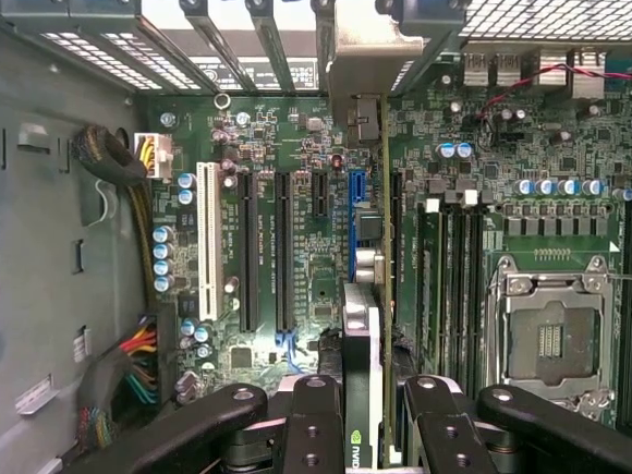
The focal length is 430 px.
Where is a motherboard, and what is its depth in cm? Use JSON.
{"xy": [511, 198], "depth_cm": 24.9}
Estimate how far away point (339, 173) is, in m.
0.244
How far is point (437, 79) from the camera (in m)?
0.239
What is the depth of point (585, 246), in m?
0.252
